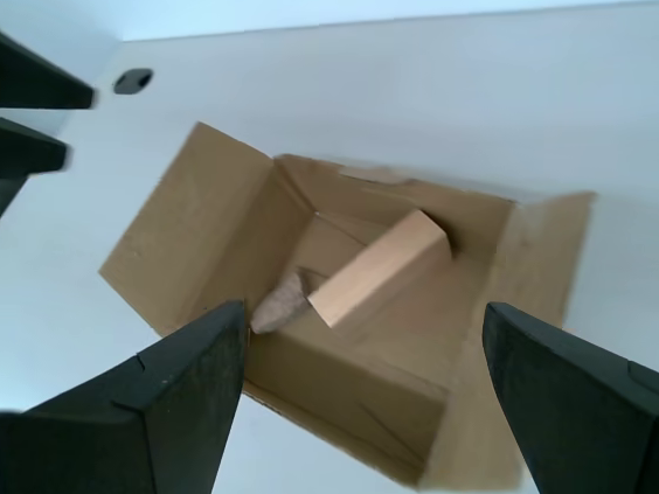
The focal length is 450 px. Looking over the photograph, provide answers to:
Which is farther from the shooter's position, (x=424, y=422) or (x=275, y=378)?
(x=275, y=378)

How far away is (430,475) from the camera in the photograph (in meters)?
0.256

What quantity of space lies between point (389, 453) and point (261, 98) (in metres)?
0.497

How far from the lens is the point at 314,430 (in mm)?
312

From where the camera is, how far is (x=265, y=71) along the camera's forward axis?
676mm

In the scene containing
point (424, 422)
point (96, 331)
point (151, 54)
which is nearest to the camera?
point (424, 422)

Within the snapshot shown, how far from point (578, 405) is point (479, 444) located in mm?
176

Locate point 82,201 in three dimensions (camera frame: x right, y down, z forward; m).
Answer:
(-0.391, -0.072, 0.711)

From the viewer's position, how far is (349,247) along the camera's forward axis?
1.554 feet

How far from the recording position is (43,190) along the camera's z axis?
2.524 ft

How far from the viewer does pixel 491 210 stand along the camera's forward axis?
34.0cm

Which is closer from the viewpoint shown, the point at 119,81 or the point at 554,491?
the point at 554,491

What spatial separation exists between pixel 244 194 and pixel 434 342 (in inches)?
8.40

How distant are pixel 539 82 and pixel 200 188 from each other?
37.2 cm

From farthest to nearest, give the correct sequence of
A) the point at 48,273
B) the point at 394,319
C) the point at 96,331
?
1. the point at 48,273
2. the point at 96,331
3. the point at 394,319

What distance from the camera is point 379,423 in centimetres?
38.4

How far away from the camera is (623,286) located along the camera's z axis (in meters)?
0.370

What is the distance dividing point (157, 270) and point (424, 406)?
0.245 metres

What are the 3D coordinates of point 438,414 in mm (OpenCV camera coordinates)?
(88, 135, 371)

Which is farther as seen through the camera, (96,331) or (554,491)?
(96,331)

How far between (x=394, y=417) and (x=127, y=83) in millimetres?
757

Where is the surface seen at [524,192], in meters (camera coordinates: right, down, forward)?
(0.187, -0.053, 0.436)

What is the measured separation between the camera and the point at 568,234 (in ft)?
0.785
